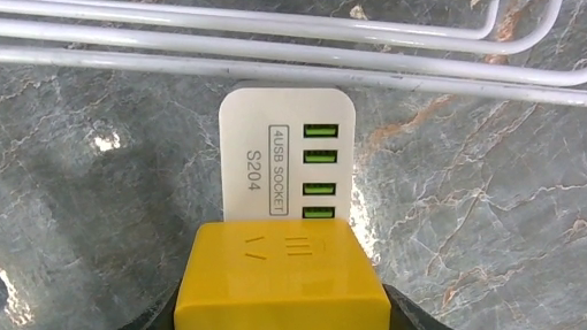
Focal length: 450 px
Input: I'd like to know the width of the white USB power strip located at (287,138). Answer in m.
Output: 0.046m
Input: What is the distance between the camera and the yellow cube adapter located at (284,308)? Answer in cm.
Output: Estimated at 11.7cm.
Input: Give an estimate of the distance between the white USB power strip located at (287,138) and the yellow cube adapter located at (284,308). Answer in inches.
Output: I'd say 2.6in.
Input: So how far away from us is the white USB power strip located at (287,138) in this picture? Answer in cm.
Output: Around 15.7cm.
